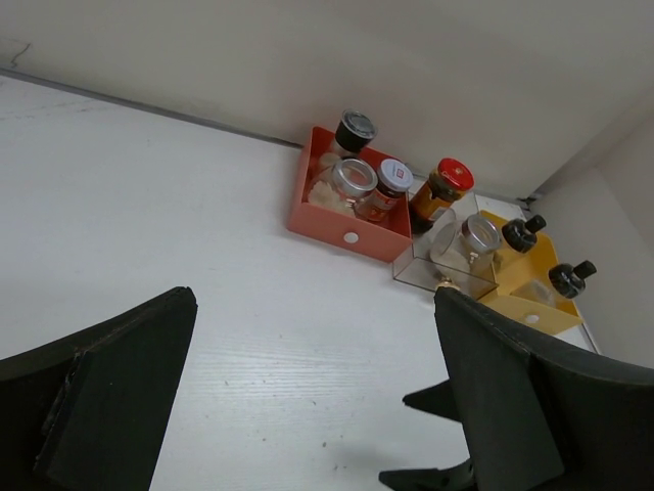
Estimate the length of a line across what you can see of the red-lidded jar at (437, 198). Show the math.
Real span: about 5.4 cm
Opposite edges: (423, 184), (446, 207)
Apparent span = sqrt((446 - 423)^2 + (207 - 184)^2) = 33 px
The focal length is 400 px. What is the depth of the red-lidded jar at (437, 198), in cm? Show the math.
Depth = focal length * real span / apparent span = 400 * 5.4 / 33 = 65.5 cm
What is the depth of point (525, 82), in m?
0.699
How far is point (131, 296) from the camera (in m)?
0.454
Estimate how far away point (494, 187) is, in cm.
92.8
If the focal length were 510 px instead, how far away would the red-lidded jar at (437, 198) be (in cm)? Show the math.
Depth = focal length * real span / apparent span = 510 * 5.4 / 33 = 83.5 cm
